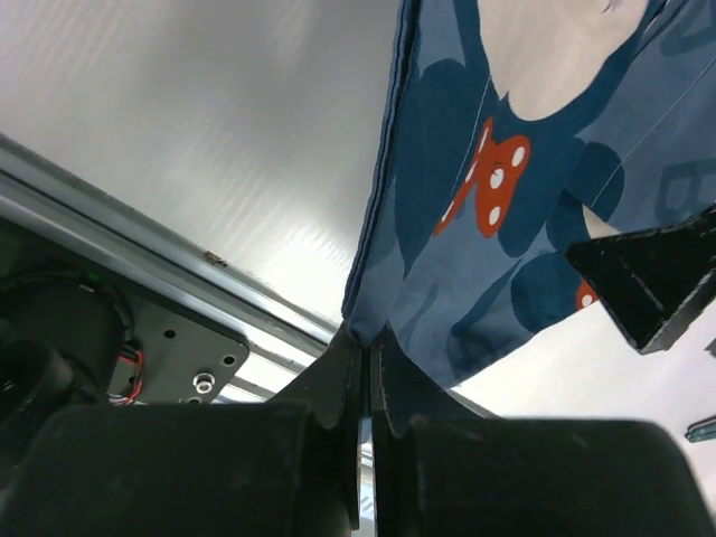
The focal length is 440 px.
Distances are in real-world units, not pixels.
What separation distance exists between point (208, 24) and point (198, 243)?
0.360 feet

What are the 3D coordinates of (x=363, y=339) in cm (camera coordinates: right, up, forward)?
(0.0, -1.9, 11.7)

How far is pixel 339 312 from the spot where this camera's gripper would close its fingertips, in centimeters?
14.2

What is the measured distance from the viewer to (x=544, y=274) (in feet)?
1.067

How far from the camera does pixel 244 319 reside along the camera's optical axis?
0.275m

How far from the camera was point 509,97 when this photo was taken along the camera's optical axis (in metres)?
0.242

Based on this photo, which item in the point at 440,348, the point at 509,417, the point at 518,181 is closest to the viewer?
the point at 509,417

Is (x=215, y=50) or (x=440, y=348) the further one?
(x=440, y=348)

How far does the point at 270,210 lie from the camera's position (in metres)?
0.244

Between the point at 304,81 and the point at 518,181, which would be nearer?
the point at 304,81

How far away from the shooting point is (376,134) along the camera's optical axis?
0.237 meters

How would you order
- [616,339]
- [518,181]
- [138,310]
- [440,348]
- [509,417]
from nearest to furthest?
[509,417] < [138,310] < [518,181] < [440,348] < [616,339]

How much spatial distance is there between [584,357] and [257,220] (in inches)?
12.02

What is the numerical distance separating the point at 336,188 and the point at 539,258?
165mm

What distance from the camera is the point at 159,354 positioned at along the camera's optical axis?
0.266m

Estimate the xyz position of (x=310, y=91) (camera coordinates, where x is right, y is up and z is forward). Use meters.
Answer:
(-0.027, 0.089, 0.218)

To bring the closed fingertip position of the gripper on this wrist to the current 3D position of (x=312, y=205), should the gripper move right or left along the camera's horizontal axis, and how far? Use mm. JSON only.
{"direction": "left", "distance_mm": 30}

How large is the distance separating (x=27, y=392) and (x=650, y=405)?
523 mm

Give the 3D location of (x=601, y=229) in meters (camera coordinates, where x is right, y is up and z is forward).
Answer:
(0.171, 0.028, 0.312)

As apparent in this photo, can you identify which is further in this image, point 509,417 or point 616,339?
point 616,339

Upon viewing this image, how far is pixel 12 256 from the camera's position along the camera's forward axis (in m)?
0.215

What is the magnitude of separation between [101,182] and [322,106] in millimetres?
117

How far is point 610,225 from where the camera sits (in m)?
0.312

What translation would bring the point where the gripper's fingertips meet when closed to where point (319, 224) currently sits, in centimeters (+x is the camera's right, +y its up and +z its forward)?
(-2.7, 4.5, 10.6)

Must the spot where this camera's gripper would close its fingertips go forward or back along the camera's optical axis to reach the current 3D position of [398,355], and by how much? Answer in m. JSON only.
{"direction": "back", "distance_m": 0.045}

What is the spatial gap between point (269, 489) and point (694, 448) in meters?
0.672

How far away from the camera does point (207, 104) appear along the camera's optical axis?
8.25 inches
